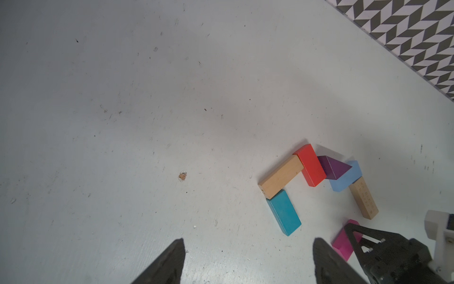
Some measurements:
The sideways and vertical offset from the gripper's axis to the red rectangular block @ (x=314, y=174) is 12.7 cm right and 6.3 cm down.
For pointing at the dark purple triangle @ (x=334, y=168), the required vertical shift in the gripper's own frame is down.
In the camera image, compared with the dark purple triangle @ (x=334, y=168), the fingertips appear lower.
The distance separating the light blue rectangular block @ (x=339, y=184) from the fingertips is 25.2 cm.
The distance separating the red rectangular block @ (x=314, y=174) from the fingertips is 20.6 cm.
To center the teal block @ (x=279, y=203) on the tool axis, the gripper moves 6.5 cm right and 8.8 cm down.
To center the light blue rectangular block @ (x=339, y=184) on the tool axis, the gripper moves 17.8 cm right and 8.6 cm down.
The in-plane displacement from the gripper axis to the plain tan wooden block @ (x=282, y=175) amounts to 7.1 cm right and 5.6 cm down.
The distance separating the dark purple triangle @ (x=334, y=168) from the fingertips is 22.6 cm.
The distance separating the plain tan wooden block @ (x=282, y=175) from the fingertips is 16.5 cm.
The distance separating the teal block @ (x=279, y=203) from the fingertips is 16.0 cm.
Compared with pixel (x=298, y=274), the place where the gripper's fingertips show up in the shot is higher.
